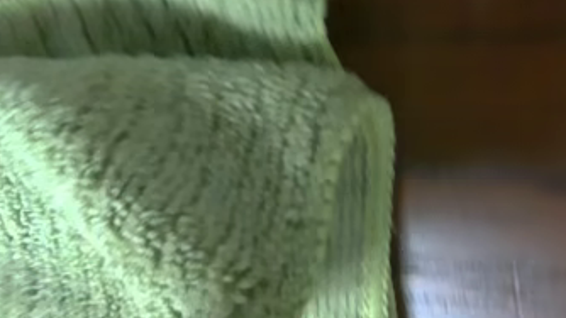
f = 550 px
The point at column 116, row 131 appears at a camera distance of 3.7 inches.
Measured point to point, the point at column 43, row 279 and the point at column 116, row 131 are 2.0 inches apart.
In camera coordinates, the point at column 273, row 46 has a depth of 4.0 inches.
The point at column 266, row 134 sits 3.6 inches from the camera.
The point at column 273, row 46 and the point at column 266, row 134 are 0.8 inches apart.
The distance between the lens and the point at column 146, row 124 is 3.7 inches.
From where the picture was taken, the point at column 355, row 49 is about 4.0 inches away.
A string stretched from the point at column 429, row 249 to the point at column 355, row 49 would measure 1.6 inches.
